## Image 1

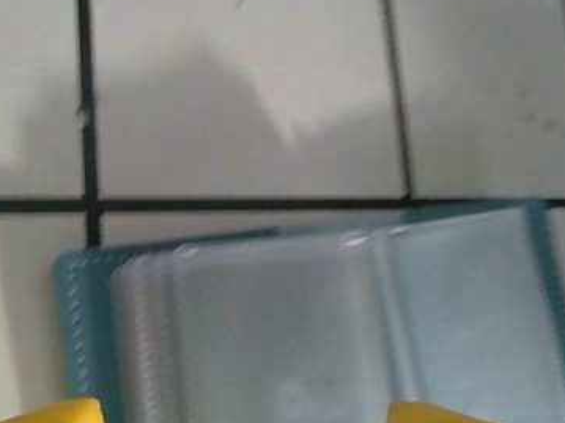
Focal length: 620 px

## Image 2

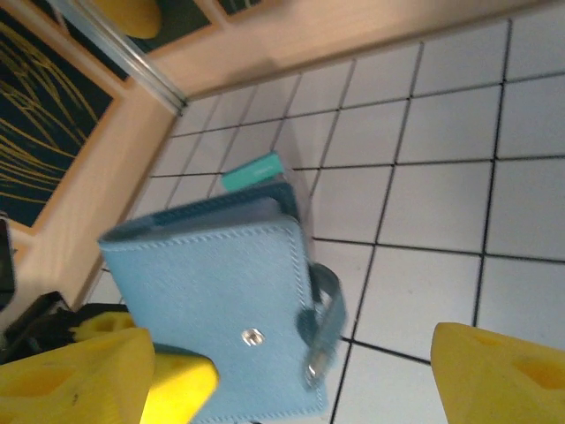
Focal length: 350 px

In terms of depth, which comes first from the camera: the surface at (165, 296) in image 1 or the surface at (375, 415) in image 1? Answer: The surface at (165, 296) in image 1.
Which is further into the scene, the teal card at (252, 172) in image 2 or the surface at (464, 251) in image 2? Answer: The teal card at (252, 172) in image 2.
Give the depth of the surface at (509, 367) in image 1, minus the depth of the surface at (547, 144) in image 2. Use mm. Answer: -118 mm.
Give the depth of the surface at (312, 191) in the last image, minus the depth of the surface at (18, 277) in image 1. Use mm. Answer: 317 mm.
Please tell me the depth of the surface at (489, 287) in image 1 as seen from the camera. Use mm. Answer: Roughly 199 mm.
